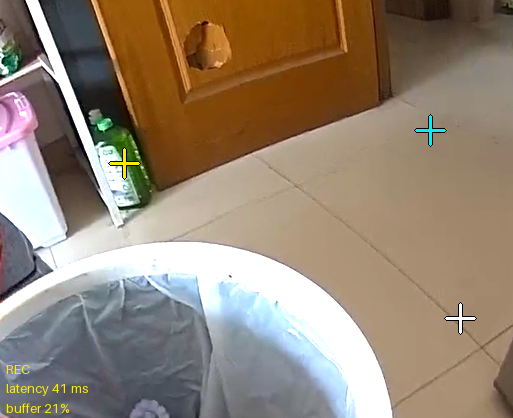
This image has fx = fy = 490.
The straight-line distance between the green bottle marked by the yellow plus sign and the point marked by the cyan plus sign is 874 mm.
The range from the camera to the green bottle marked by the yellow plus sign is 1126 mm.
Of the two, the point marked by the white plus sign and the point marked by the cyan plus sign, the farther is the point marked by the cyan plus sign.
